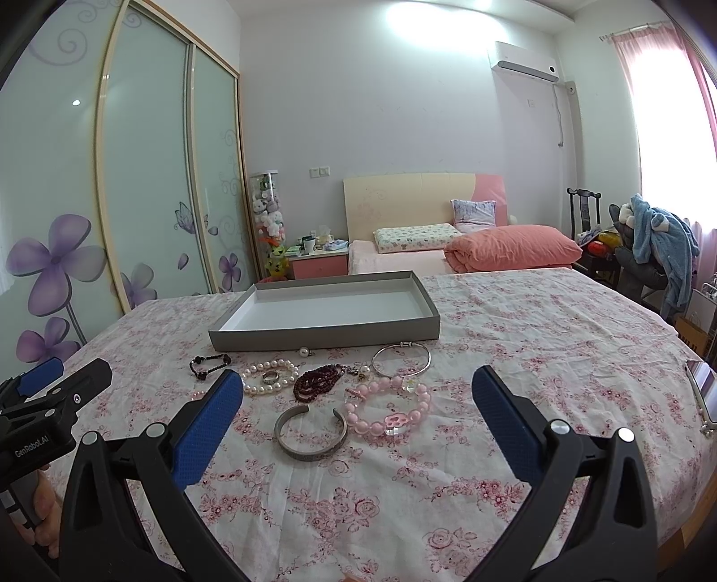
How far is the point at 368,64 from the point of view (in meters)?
1.860

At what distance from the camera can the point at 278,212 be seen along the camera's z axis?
2.169m

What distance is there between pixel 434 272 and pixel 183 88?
1977mm

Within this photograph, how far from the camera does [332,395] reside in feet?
0.899

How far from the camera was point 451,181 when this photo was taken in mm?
2181

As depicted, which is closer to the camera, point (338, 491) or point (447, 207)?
point (338, 491)

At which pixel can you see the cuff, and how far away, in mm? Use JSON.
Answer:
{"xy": [310, 432], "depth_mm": 226}

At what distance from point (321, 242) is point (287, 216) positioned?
16.81 inches

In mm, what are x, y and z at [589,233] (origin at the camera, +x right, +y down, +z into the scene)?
(2014, -503, 1737)

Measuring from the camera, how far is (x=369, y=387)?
28.1cm

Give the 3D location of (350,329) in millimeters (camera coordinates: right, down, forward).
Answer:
(-9, 49, 345)

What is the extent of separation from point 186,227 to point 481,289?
5.153 ft

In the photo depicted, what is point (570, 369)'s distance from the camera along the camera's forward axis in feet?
0.799

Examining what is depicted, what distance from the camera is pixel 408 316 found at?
41.9 cm

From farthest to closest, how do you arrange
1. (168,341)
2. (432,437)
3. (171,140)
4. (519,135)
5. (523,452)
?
(519,135), (171,140), (168,341), (432,437), (523,452)

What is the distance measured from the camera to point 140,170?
93.3 centimetres

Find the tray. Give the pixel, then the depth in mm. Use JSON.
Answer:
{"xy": [323, 334], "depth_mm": 348}

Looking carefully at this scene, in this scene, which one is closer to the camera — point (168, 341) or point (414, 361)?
point (414, 361)

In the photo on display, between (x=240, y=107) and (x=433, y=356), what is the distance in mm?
2671
